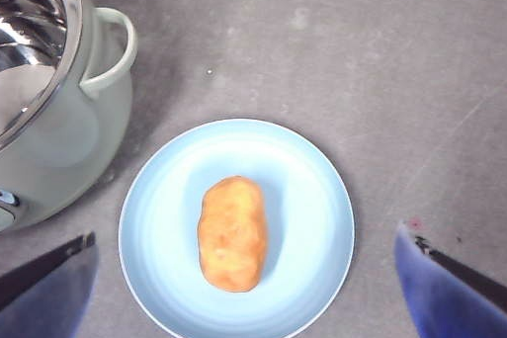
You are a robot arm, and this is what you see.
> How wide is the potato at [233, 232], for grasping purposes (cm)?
5 centimetres
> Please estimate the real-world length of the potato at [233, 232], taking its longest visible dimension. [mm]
91 millimetres
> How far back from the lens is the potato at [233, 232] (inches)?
13 inches
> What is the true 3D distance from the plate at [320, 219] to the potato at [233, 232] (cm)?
9 centimetres
